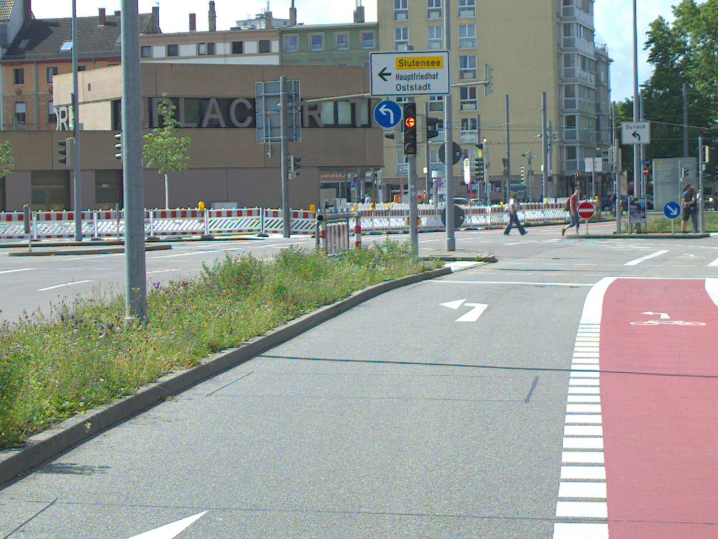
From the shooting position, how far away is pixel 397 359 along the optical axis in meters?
19.4

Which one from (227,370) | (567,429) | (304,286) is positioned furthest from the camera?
(304,286)

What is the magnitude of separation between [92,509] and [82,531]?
0.67 metres

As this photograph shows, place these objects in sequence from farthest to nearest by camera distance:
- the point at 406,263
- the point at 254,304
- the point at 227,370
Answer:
the point at 406,263
the point at 254,304
the point at 227,370

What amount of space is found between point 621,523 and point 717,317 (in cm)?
1623

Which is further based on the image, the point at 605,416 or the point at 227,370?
the point at 227,370

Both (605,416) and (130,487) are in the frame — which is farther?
(605,416)

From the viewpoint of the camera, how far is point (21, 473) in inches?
431

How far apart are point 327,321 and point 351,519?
13717mm

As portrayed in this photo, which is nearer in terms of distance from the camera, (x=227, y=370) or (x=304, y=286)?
(x=227, y=370)

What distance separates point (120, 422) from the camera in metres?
13.5

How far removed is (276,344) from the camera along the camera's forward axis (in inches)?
798

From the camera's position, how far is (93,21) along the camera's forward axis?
62.9 m

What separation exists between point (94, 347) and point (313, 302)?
10239 mm

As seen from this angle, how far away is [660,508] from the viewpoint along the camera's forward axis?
1041 cm

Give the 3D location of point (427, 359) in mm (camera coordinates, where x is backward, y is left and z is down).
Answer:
(-19165, -636, 831)

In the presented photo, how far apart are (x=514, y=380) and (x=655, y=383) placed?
1167 millimetres

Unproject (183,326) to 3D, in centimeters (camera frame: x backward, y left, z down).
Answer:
(-1908, 163, 53)

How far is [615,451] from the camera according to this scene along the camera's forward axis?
1277 centimetres

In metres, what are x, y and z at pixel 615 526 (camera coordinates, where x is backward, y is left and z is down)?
(-9.86, -1.22, 1.21)

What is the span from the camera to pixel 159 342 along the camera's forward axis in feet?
57.6

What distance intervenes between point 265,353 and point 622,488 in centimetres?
862

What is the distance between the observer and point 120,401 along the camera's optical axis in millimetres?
14043
